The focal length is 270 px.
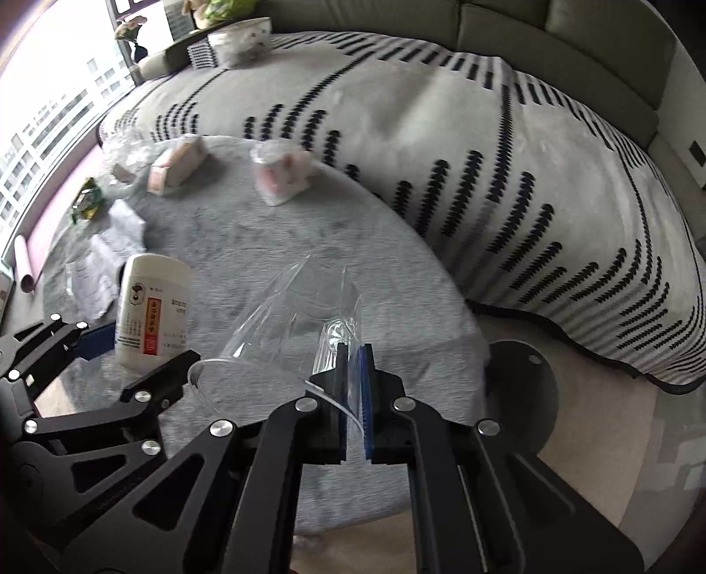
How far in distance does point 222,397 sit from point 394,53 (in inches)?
33.79

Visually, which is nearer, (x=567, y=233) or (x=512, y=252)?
(x=567, y=233)

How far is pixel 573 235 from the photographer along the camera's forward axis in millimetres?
335

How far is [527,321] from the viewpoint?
0.594 m

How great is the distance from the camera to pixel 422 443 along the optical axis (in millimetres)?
62

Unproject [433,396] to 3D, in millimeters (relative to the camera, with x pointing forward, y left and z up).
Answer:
(236, -78, -108)

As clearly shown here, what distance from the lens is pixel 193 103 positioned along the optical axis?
49.2 centimetres

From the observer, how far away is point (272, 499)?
0.043m

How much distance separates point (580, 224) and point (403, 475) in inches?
17.50

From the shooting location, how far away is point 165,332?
117mm

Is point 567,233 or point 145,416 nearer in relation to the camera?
point 145,416

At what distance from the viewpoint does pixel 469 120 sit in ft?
1.304

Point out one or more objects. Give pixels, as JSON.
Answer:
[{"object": "clear plastic cup", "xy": [283, 327]}]

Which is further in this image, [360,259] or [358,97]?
[358,97]

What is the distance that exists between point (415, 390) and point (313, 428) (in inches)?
7.37

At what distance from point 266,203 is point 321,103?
25.4 cm

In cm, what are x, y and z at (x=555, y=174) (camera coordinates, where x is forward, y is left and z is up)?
(34.0, -34.8, 18.7)

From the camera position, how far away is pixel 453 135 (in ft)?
1.254
